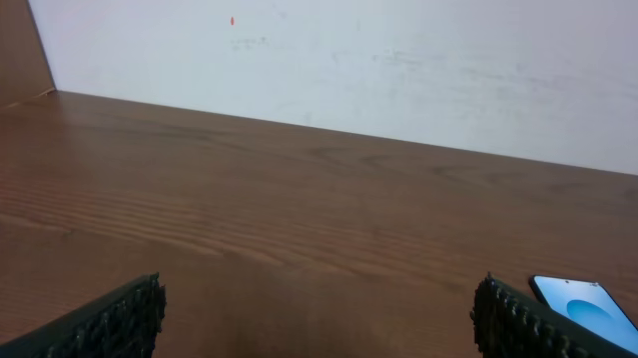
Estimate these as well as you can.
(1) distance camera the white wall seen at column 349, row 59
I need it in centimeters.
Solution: 55.3cm
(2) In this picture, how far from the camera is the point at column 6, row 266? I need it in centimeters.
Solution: 28.4cm
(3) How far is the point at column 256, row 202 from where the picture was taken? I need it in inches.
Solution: 15.9in
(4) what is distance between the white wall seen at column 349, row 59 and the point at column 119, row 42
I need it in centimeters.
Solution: 40.4cm
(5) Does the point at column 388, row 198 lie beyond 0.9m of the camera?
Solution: nope
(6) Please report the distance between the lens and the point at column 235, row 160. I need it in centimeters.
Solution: 48.3cm
